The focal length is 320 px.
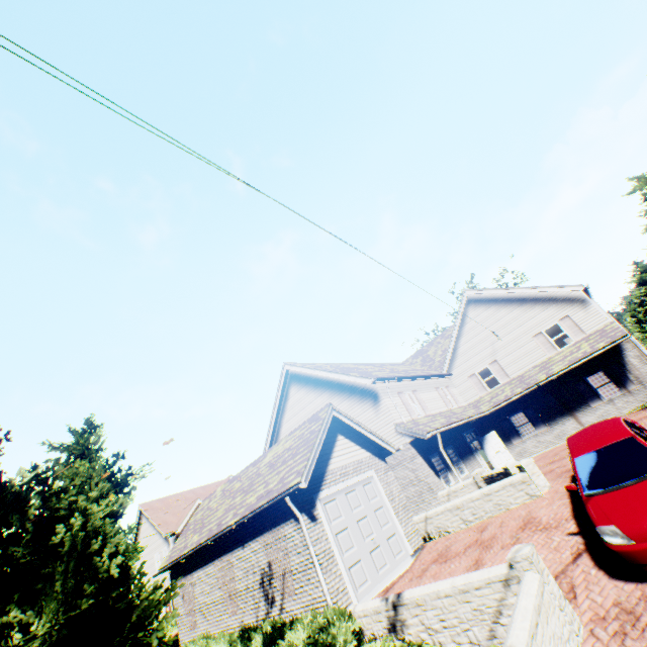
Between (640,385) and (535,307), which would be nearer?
(640,385)

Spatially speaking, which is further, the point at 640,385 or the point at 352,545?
the point at 640,385

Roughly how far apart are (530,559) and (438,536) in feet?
23.0

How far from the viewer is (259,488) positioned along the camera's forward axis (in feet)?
39.7

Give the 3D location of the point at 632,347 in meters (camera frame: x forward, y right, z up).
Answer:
(17.98, 17.17, -1.32)

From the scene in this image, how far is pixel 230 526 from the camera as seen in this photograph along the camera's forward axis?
11867 millimetres

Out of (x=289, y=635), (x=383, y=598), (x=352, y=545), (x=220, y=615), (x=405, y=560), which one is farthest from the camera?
(x=220, y=615)

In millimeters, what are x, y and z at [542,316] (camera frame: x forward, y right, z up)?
(20922, 14155, 425)

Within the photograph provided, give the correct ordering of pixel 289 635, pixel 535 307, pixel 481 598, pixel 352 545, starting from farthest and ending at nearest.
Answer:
1. pixel 535 307
2. pixel 352 545
3. pixel 289 635
4. pixel 481 598

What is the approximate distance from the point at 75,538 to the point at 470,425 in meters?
22.6

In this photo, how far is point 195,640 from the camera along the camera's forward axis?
41.6 ft

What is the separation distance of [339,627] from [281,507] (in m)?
3.43

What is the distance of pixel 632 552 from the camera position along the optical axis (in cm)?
560

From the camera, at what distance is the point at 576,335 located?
19656 mm

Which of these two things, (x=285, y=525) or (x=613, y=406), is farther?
(x=613, y=406)

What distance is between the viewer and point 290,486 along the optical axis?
9945mm

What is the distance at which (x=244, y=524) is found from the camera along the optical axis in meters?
11.6

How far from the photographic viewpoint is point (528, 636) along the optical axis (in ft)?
15.1

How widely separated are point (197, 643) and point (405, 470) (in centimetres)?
1041

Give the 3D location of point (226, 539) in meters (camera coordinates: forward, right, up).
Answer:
(12.28, -3.67, -8.19)

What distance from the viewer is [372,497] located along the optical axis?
12.1 m

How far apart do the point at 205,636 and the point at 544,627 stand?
40.8 feet

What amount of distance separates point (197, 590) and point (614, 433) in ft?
51.5
